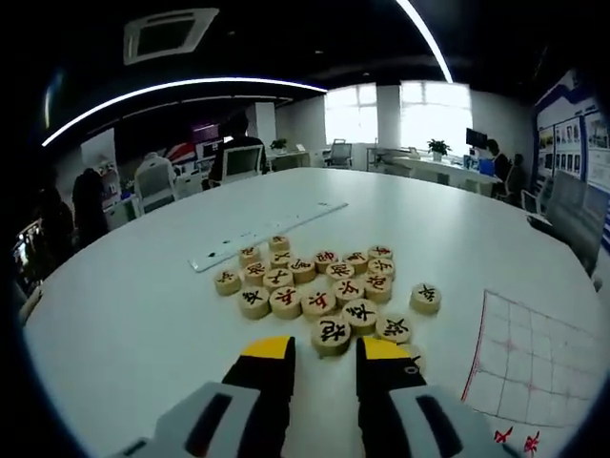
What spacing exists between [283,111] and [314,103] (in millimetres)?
1366

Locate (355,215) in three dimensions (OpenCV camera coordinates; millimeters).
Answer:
(61, -54, 336)

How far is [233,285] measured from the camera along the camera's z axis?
0.174 m

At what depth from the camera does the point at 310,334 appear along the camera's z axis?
134 mm

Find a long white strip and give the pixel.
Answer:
(272, 232)

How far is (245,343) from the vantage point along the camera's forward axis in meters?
0.126

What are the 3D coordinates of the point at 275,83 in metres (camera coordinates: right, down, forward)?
(-1.011, -3.831, 3.503)

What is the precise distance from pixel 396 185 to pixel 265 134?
600.7 centimetres

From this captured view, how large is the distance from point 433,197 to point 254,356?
503 mm

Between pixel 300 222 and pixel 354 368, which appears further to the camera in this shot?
pixel 300 222

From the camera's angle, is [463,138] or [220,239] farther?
[463,138]

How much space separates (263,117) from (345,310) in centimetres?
650.2

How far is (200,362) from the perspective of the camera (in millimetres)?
107

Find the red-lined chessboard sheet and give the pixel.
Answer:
[538, 348]

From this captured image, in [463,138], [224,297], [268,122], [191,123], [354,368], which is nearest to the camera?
[354,368]

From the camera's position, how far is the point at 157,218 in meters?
0.433

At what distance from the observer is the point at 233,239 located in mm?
273

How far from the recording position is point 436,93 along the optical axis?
2.843 metres

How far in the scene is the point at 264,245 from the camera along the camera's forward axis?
0.252 metres
